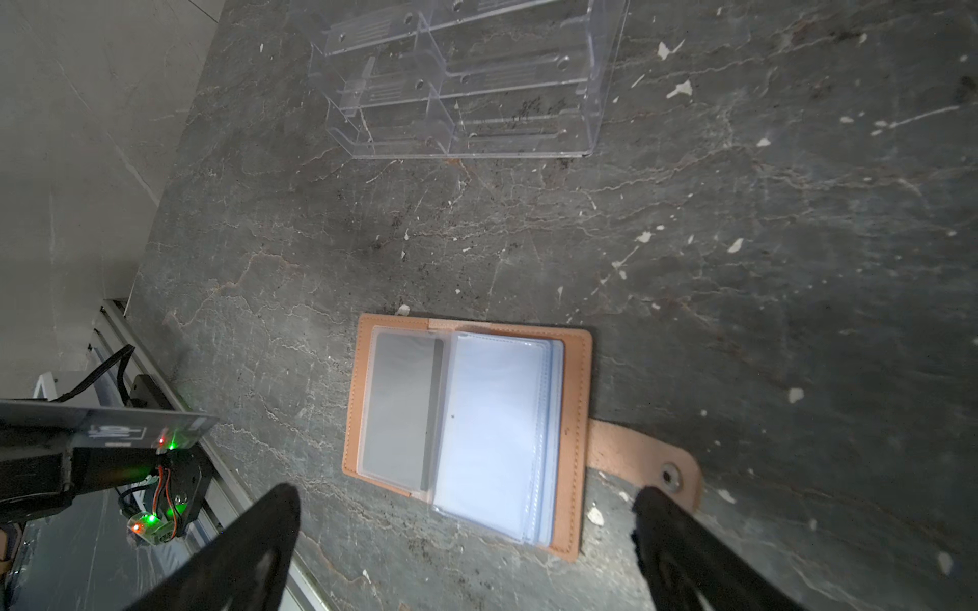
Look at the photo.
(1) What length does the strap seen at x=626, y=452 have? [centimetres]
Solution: 5.3
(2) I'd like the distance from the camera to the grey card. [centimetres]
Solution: 22.0
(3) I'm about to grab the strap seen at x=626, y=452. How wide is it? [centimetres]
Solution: 2.3
